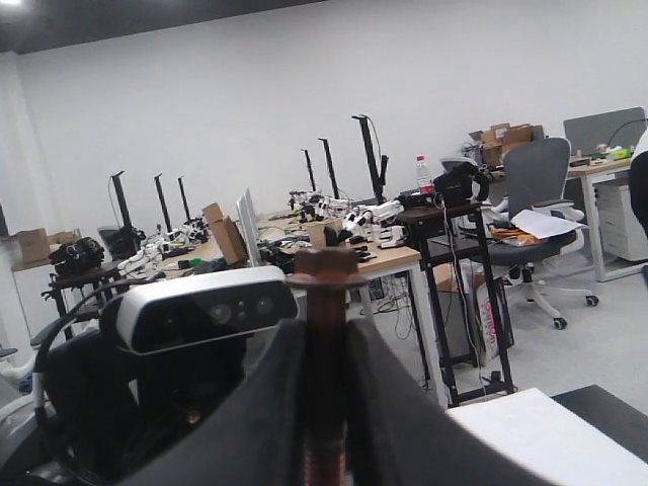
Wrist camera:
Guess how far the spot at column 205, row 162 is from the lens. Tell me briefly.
4.86 m from the camera.
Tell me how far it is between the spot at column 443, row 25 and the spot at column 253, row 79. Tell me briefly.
1.89 m
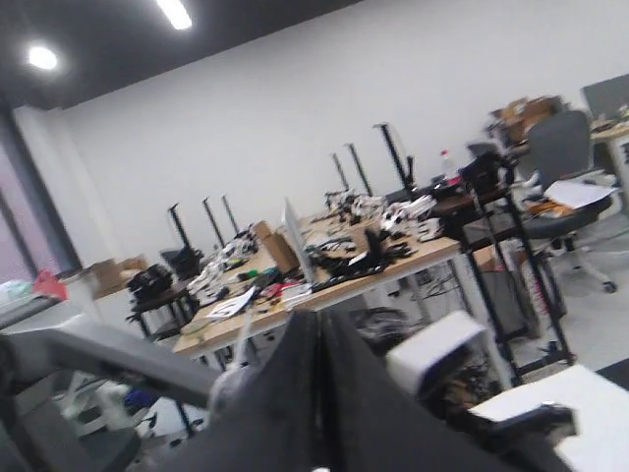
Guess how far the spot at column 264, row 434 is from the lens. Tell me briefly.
0.07 m from the camera.
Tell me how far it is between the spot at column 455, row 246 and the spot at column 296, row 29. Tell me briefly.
3.75 m
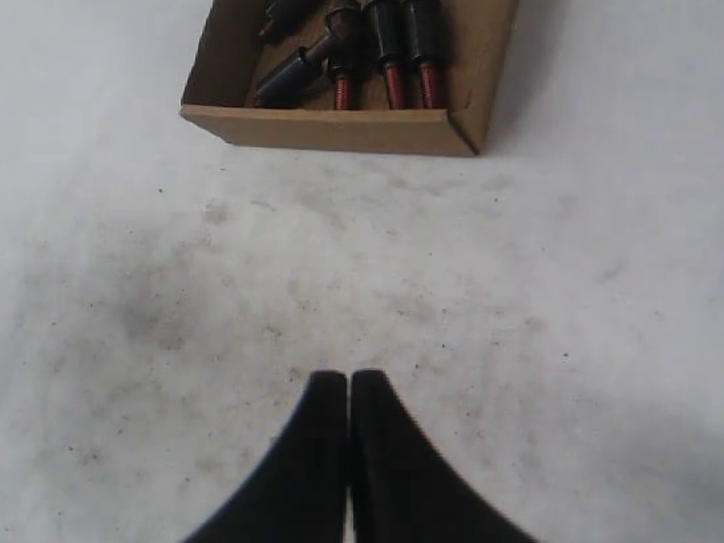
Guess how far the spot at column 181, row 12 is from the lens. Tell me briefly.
0.42 m from the camera.
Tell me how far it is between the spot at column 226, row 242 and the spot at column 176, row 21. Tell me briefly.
0.17 m
